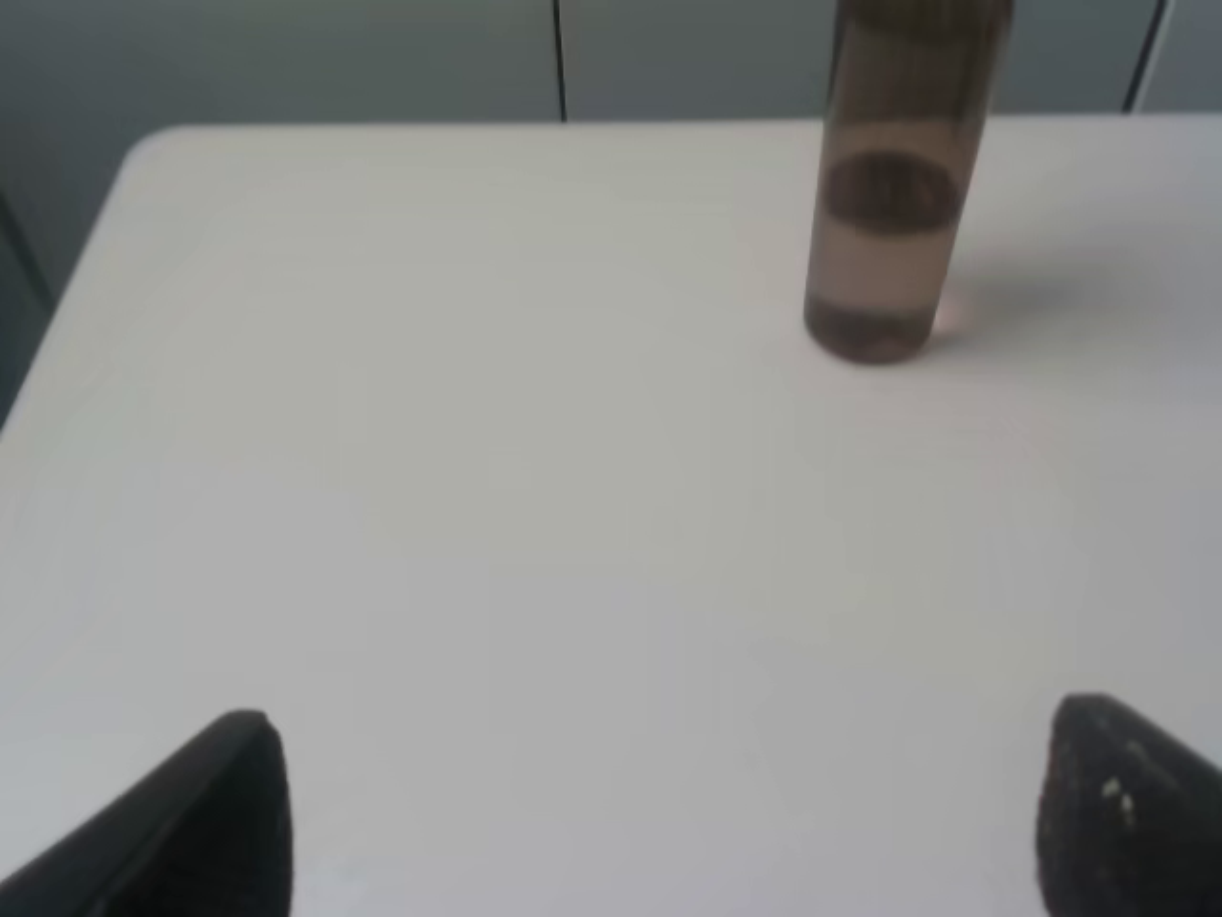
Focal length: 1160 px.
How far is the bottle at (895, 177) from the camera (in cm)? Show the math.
Physical size ≈ 6.0 cm
Endpoints: (822, 169), (968, 185)
Apparent size = √((968 − 822)² + (185 − 169)²) = 147 px
Depth = focal length × physical size ÷ apparent size = 1160 × 6.0 ÷ 147 = 47.3 cm
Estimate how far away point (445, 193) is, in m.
0.642
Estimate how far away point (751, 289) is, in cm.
58.8
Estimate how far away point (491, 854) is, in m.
0.383
